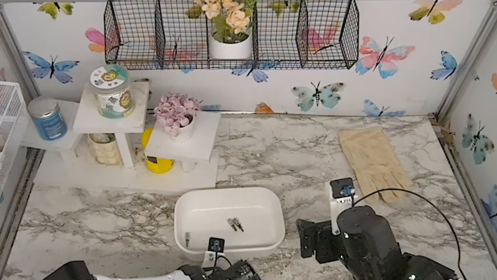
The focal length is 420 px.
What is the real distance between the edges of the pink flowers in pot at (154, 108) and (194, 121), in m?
0.088
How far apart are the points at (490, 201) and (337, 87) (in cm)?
48.7
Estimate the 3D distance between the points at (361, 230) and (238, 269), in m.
0.221
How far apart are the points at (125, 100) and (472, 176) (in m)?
0.943
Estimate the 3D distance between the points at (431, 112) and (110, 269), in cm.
101.4
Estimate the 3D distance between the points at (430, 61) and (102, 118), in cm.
86.7
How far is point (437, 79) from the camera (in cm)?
116.4
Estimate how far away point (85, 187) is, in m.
1.075
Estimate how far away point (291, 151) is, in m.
1.158
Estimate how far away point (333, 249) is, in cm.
71.1
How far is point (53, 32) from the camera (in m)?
1.051
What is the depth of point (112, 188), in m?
1.071
